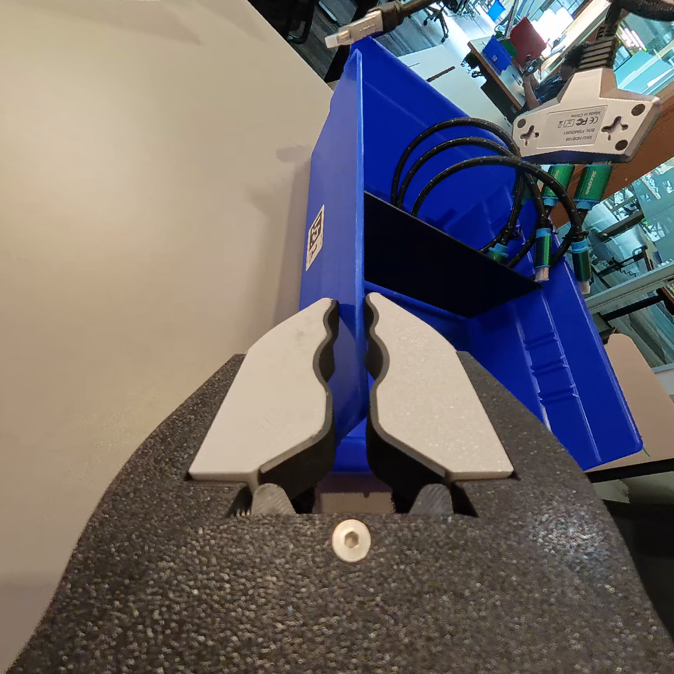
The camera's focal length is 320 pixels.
camera to the spot at [11, 560] distance pls
A: 14mm
B: 29mm
C: 127mm
D: 61mm
C
Now find how far the spot at [625, 519] is from the spot at [93, 247].
A: 1118mm
B: 1807mm
C: 4718mm
D: 2920mm
A
what depth is the spot at [642, 25] at
A: 8397mm
B: 3870mm
B
How far are the spot at [620, 264] and the spot at [473, 260] from each other?
A: 19013mm
B: 36935mm
C: 5039mm
D: 9788mm
C
The spot at [625, 519] is less than 500mm from camera, true?
A: Yes
B: No
B
